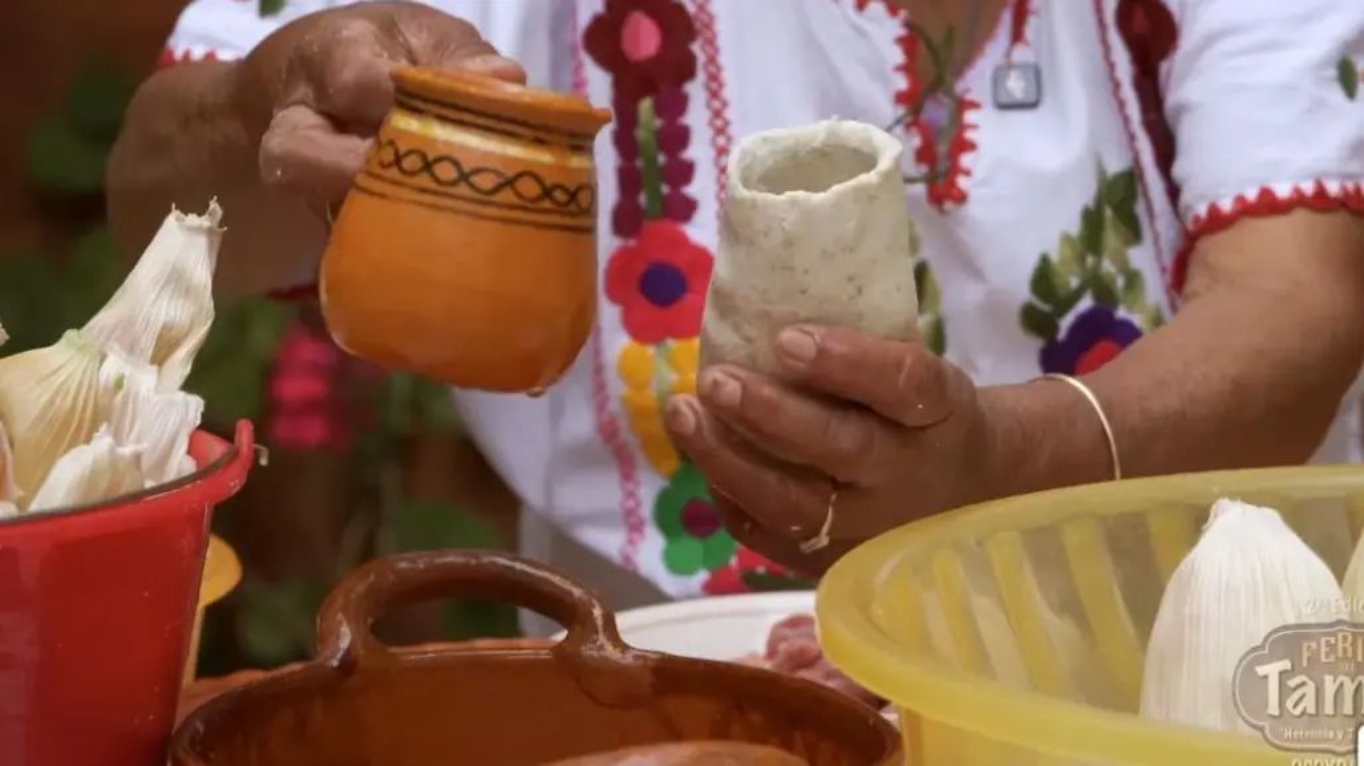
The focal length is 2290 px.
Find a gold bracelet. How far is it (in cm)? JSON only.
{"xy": [1097, 412], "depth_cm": 96.3}
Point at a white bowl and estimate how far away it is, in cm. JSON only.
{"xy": [712, 623], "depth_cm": 91.5}
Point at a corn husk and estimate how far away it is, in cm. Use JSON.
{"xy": [1230, 612], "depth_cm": 64.7}
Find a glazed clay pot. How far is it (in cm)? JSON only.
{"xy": [469, 235], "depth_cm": 72.2}
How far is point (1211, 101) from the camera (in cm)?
111.2
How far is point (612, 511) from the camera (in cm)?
120.7
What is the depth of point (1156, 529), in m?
0.70
